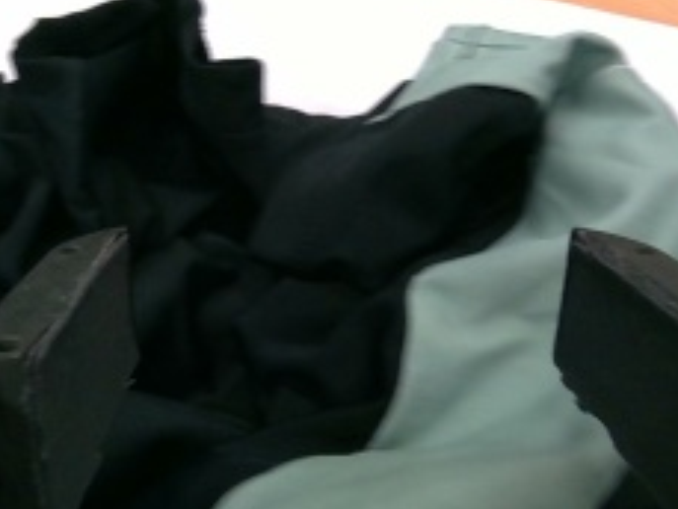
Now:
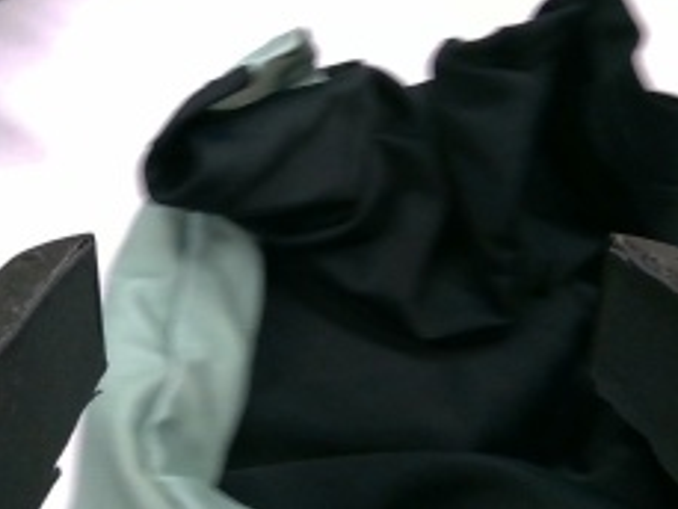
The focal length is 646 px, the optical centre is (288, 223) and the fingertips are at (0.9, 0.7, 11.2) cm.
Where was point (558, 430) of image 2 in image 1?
[179, 363]
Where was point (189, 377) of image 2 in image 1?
out of view
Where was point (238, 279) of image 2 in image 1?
out of view
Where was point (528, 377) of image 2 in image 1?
[140, 318]
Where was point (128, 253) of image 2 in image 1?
out of view
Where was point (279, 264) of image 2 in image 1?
out of view
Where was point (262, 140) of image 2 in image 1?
out of view
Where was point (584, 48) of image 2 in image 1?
[172, 31]
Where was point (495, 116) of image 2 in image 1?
[57, 98]
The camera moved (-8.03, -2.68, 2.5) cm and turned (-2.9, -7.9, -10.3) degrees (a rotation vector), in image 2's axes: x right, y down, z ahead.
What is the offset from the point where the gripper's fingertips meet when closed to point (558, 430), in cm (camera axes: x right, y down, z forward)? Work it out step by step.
In image 1: (179, 363)
Lens distortion: small
With the camera's turn undone = (179, 363) rotated by (2.9, 7.9, 10.3) degrees = (249, 314)
Disparity in x = 249 - 558 = -309 px
Pixels from centre = 249 - 288 = -39 px
Depth = (focal length · move right - pixels from centre · move ahead) / disparity = (646 · (-8.03) - (-39) · 2.5) / (-309) = (-5187.38 - (-97.5)) / (-309) = -5089.88 / (-309) = 16.5 cm
Right of the camera = (x - centre x) · depth / focal length = (558 - 288) · 16.5 / 646 = 6.9 cm
Down from the camera = (y - centre y) · depth / focal length = (430 - 223) · 16.5 / 646 = 5.3 cm
Offset = (right, down, depth) - fingertips = (6.9, 5.3, 16.5) - (0.9, 0.7, 11.2) = (6.0, 4.6, 5.3) cm
Would the fingertips close on that exact spot? no
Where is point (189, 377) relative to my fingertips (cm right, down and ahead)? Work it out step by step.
In image 1: out of view, so can't triangulate
Estimated depth ≈ 13.9 cm
Right of the camera = (x - centre x) · depth / focal length = (189 - 288) · 13.9 / 646 = -2.1 cm
Down from the camera = (y - centre y) · depth / focal length = (377 - 223) · 13.9 / 646 = 3.3 cm
Offset = (right, down, depth) - fingertips = (-2.1, 3.3, 13.9) - (0.9, 0.7, 11.2) = (-3.0, 2.6, 2.7) cm
Would the fingertips close on that exact spot? no
